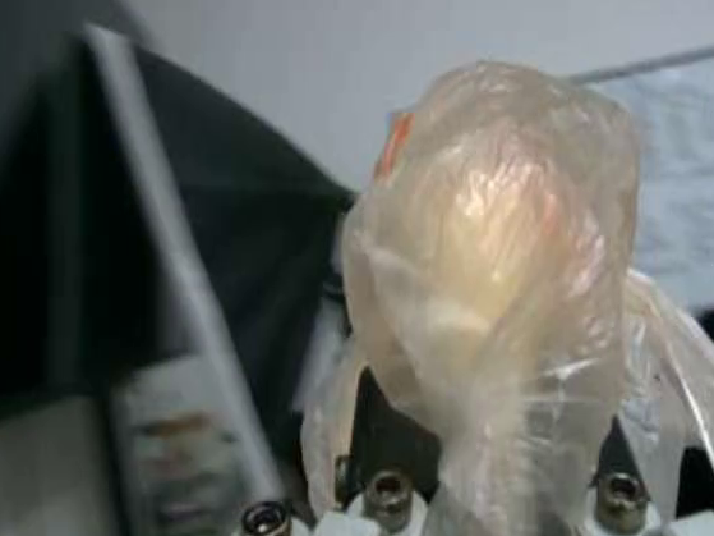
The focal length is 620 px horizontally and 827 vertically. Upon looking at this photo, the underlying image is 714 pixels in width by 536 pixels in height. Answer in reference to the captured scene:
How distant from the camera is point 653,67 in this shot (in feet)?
7.515

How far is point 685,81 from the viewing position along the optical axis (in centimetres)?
225.7

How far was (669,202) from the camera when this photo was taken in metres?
2.228

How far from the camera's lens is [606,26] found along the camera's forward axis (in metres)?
2.310

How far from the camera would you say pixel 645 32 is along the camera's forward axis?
2287 mm

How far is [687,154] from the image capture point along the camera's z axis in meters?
2.227

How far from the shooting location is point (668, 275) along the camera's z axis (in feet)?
7.254
